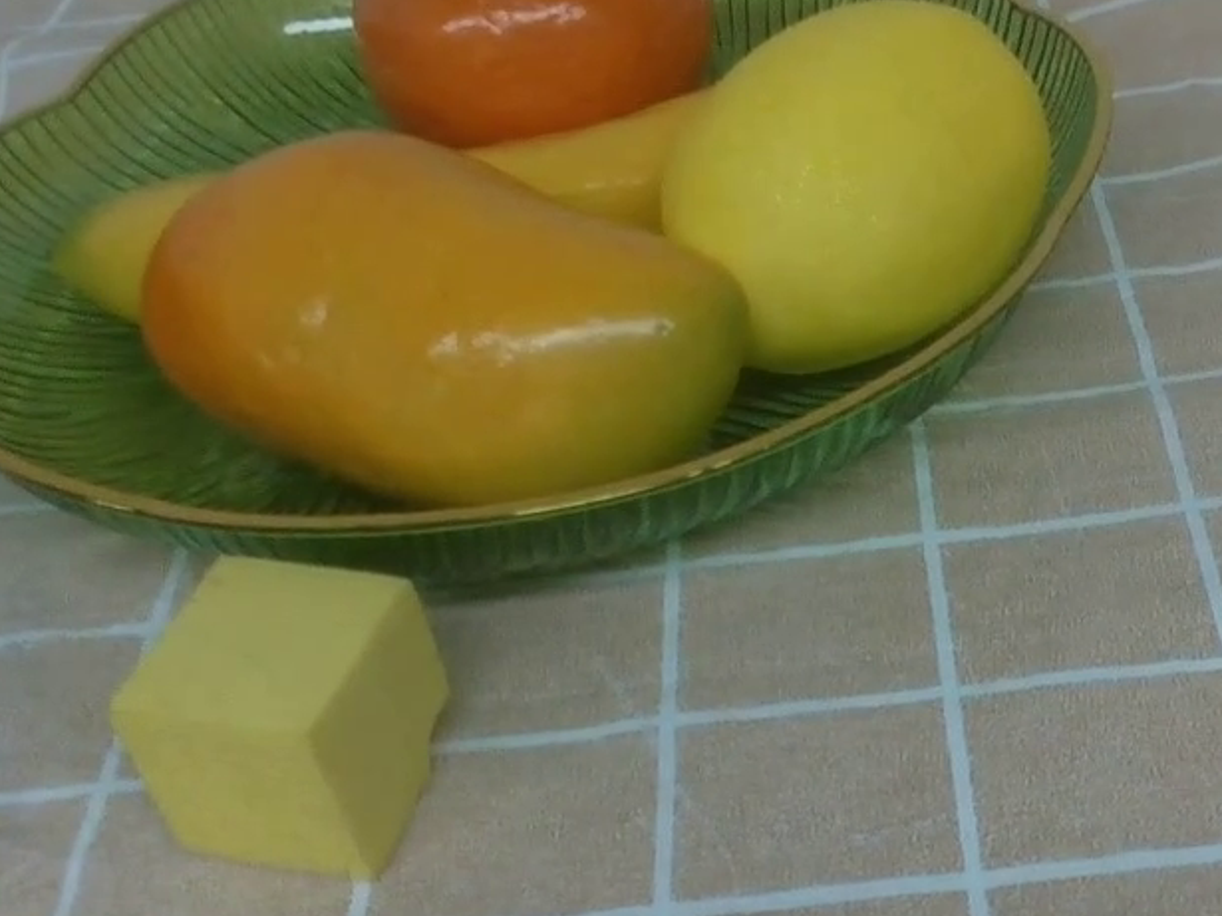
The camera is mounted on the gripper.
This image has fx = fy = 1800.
Judging by the image, how wide do you think the yellow cube at pixel (281, 710) is?
Answer: roughly 4.8 cm
nearer the camera? the yellow cube at pixel (281, 710) or the plate at pixel (34, 364)
Answer: The yellow cube is in front.
